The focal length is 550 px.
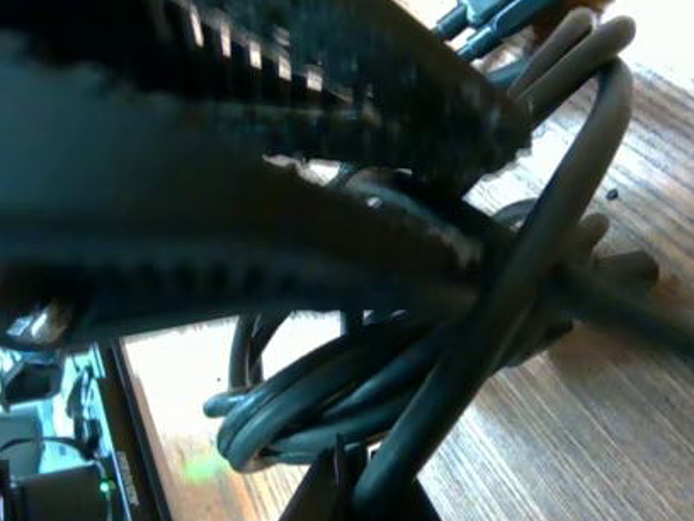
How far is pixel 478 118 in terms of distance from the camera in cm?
7.7

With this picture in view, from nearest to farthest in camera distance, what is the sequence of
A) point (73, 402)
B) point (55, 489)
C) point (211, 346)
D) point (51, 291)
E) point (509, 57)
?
point (51, 291)
point (509, 57)
point (211, 346)
point (55, 489)
point (73, 402)

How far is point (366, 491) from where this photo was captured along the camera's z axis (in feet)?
0.240

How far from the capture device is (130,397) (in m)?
0.452

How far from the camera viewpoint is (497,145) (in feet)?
0.264

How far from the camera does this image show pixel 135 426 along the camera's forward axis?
43.7 centimetres

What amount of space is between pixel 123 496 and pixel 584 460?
354 millimetres

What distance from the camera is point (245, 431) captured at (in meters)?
0.103

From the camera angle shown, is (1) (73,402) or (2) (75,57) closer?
(2) (75,57)

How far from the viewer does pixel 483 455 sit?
0.571 ft

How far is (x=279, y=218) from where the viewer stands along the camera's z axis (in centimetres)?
5.7

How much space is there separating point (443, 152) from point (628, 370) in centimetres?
9.1

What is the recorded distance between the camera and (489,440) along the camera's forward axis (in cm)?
17.3

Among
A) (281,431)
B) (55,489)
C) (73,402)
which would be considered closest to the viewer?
(281,431)

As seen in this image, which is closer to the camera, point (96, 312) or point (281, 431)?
point (96, 312)

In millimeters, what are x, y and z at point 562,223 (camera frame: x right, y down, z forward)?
(32, -5, 80)

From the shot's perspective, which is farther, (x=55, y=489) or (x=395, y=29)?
(x=55, y=489)

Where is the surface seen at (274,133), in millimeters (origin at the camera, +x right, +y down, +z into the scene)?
(-11, -20, 89)

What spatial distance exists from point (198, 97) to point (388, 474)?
6.5cm

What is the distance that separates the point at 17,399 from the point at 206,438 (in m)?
2.365

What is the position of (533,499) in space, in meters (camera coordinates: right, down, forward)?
(0.055, 0.071, 0.159)

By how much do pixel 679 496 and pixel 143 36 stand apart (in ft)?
0.491

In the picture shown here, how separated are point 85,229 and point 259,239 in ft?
0.052
